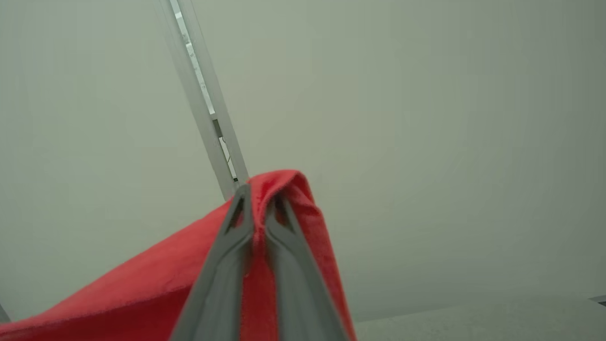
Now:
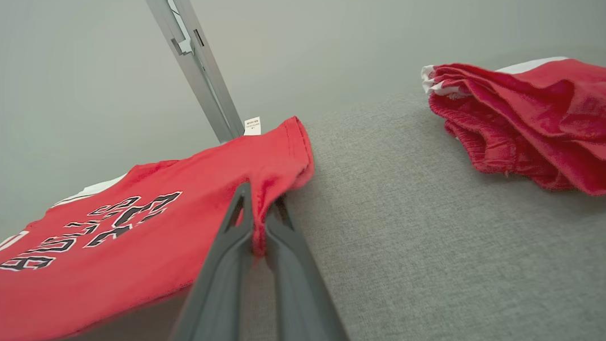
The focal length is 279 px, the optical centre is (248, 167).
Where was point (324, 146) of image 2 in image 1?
out of view
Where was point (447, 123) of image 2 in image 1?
out of view
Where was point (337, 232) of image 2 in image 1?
out of view
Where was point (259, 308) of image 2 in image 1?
out of view
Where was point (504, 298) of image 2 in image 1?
out of view
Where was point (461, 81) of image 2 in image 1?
out of view
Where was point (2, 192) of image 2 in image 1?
[52, 293]
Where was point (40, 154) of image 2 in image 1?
[97, 271]
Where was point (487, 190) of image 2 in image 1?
out of view
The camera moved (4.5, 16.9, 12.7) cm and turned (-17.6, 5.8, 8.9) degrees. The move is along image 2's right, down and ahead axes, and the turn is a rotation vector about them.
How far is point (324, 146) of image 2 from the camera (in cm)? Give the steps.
Match in image 1: out of view, so can't triangulate
Depth ≈ 30.2 cm
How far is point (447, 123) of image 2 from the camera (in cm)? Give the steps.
Match in image 1: out of view, so can't triangulate
Depth ≈ 22.7 cm
